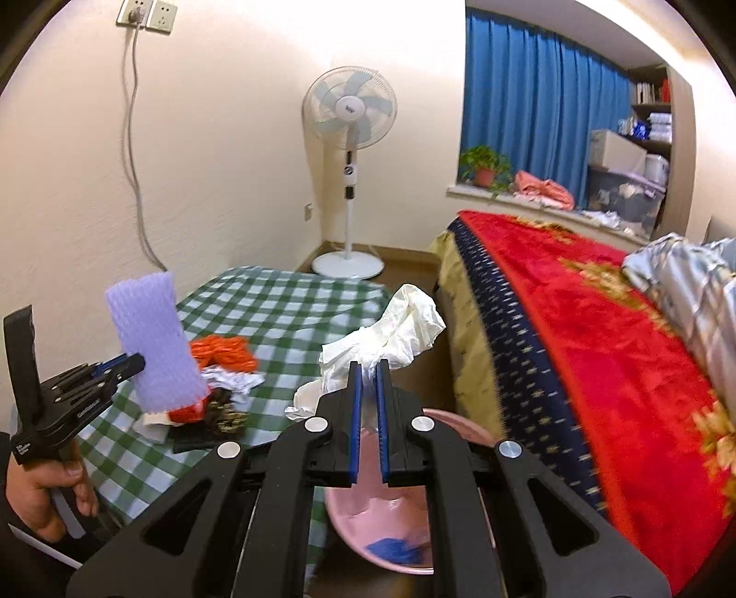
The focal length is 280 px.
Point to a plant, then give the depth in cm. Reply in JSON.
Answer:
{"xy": [483, 165], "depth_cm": 153.1}

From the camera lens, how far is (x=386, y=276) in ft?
5.041

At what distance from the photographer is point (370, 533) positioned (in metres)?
0.406

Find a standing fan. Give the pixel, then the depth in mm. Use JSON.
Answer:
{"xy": [349, 119], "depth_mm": 1069}

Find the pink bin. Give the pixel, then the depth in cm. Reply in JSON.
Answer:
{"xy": [363, 520], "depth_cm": 42.8}

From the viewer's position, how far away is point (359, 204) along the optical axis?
5.200ft

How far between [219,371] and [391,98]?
1.276m

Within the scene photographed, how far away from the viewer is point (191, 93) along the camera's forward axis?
1.396 feet

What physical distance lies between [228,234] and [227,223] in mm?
34

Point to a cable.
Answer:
(132, 152)

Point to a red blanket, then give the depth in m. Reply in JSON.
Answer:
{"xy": [575, 331], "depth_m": 0.339}

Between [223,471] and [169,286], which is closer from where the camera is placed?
[223,471]

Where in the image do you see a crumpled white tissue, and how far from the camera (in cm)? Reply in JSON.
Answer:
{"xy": [391, 331], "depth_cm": 14.6}

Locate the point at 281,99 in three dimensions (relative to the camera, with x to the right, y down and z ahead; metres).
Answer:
(-0.335, -0.790, 0.853)

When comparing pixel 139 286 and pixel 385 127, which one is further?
pixel 385 127

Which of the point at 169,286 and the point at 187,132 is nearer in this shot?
the point at 169,286

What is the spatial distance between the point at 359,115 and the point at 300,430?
130.7cm

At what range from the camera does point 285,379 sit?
0.421 metres

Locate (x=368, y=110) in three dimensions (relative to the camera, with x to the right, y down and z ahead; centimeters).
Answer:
(0.5, -87.7, 107.6)

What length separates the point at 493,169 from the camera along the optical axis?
1552mm

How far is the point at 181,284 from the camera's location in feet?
1.912

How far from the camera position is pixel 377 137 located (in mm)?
1181

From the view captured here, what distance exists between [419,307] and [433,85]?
1.614 metres
